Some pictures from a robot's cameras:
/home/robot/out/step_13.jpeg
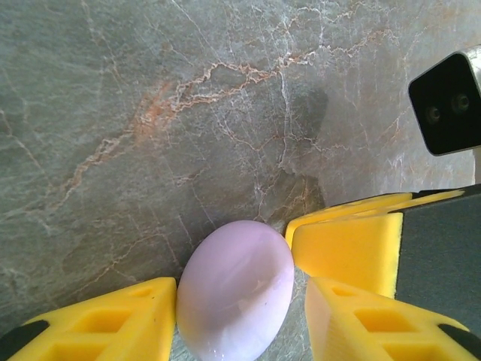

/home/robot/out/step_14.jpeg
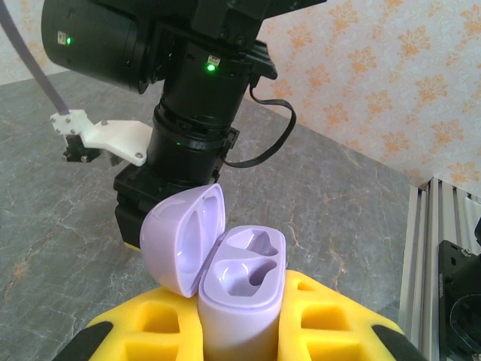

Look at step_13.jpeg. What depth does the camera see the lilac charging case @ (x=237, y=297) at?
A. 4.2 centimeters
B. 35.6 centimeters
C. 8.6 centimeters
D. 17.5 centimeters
C. 8.6 centimeters
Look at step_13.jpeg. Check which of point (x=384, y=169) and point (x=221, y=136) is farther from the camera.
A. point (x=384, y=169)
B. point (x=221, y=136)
A. point (x=384, y=169)
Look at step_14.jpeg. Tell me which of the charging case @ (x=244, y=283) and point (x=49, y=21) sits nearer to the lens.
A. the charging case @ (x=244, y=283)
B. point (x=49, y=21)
A. the charging case @ (x=244, y=283)
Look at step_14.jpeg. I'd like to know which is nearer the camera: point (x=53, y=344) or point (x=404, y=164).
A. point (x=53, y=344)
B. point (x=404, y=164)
A. point (x=53, y=344)
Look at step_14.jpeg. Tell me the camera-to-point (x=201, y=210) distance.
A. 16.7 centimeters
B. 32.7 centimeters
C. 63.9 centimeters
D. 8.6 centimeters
D. 8.6 centimeters
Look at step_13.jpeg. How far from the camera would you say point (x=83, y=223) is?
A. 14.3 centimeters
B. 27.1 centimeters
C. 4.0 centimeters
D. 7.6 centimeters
D. 7.6 centimeters
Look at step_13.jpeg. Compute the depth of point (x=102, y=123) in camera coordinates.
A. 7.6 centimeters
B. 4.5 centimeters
A. 7.6 centimeters
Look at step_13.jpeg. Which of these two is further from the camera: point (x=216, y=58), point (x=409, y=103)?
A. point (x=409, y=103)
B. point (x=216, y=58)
A. point (x=409, y=103)
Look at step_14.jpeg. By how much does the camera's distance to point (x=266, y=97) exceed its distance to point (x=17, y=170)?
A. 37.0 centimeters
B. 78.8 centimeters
A. 37.0 centimeters
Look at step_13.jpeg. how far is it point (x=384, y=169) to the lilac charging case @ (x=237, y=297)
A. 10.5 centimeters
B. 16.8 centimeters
B. 16.8 centimeters
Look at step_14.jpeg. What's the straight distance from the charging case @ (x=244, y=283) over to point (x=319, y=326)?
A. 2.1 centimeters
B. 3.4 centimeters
A. 2.1 centimeters
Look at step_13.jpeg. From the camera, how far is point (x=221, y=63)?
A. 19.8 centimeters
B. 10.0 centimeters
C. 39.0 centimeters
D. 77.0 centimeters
B. 10.0 centimeters
